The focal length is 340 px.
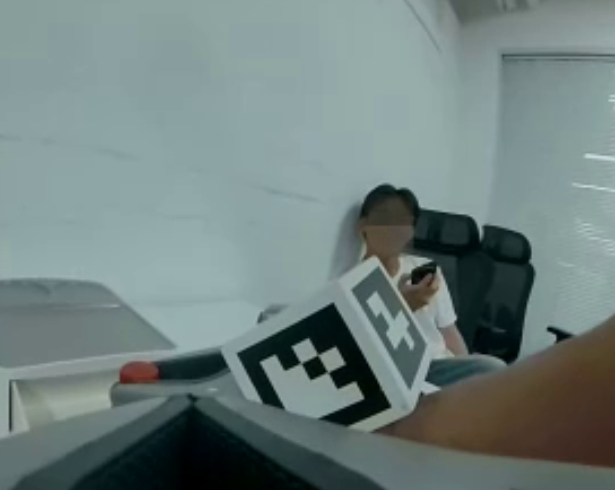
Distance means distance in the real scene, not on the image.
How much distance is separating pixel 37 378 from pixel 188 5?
754mm

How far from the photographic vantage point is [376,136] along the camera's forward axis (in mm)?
1376

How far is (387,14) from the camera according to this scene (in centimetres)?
133.8

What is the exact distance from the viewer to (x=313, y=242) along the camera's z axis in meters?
1.151

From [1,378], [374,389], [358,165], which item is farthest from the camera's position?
[358,165]

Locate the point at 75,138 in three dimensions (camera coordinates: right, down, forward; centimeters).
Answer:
(-39.5, -19.2, 48.7)

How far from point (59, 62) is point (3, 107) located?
0.424ft

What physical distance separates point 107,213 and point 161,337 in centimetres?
33.8

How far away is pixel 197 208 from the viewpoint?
0.744 metres

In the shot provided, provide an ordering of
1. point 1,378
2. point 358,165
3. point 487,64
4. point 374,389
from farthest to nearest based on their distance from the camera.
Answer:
point 487,64
point 358,165
point 1,378
point 374,389

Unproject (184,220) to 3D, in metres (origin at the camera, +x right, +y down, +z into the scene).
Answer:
(-0.268, -0.055, 0.718)

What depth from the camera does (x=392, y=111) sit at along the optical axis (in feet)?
4.793

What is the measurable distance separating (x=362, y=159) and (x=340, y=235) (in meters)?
0.303

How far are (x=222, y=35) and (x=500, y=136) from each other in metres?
2.099

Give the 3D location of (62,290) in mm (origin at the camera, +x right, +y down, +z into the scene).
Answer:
(-348, 71, 405)

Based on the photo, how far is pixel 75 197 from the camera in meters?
0.509

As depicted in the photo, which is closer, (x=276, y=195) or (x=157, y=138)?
(x=157, y=138)

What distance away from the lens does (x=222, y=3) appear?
26.82 inches

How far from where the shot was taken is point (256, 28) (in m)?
0.780

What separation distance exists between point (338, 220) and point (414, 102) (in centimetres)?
83.6

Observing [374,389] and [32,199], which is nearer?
[374,389]

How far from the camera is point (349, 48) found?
3.707 feet

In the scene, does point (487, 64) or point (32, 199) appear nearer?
point (32, 199)
